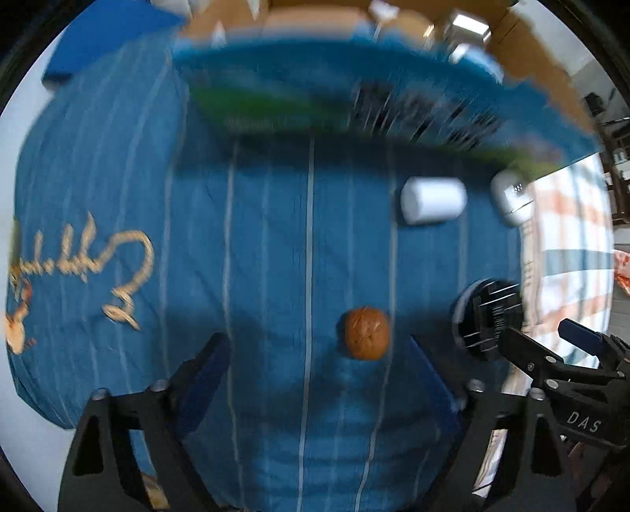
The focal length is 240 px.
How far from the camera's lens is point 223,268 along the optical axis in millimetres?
178

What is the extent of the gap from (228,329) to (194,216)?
96 mm

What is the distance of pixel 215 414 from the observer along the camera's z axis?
0.582 ft

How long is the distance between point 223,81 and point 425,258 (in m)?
0.188

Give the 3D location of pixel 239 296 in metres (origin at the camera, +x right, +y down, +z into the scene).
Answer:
(-0.059, 0.022, 0.178)

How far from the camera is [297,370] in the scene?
0.178 m

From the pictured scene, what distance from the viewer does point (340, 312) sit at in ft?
0.583

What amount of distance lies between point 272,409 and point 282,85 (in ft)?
0.776

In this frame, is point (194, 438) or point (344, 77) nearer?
point (344, 77)

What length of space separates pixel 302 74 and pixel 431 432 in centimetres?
30.0

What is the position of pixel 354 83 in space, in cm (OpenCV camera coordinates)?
(2.2, -10.4, 10.7)

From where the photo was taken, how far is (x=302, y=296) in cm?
17.8

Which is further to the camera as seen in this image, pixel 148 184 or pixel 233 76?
pixel 148 184

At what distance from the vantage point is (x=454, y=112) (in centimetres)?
11.4

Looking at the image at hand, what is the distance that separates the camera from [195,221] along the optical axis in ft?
0.584

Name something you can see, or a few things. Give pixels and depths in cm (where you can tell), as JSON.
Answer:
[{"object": "white cylinder", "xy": [433, 199], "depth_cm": 15.2}, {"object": "white rounded case", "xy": [511, 196], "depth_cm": 16.1}, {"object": "black round tin", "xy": [486, 319], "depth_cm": 15.4}, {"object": "checked cloth", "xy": [567, 220]}, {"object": "brown walnut-like nut", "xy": [367, 333], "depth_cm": 15.8}, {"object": "blue striped cloth", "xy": [256, 236], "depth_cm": 17.8}]

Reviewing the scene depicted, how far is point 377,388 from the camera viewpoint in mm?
177
